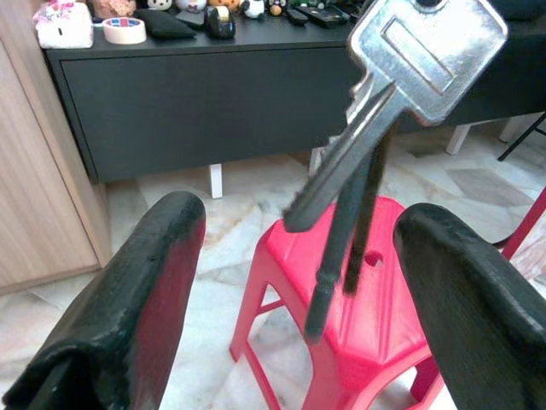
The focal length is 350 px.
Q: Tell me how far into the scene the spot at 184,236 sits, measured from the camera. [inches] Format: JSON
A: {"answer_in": 3.4}
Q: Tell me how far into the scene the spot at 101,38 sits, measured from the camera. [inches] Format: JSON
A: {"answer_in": 31.2}
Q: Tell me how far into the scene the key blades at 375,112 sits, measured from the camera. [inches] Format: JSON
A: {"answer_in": 3.6}
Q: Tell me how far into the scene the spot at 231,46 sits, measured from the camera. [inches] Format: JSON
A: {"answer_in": 33.6}
